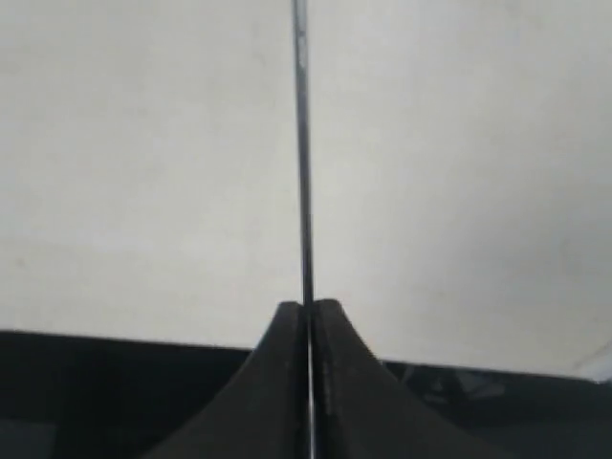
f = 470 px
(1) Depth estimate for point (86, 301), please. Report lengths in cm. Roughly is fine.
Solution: 21 cm.
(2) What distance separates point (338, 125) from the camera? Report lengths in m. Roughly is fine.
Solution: 0.18 m.
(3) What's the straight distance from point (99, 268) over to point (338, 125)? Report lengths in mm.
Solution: 117 mm.
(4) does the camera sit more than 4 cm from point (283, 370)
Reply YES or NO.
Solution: YES.
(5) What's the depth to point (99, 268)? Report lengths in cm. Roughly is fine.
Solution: 20 cm.
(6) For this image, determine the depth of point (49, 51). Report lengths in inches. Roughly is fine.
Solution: 6 in.
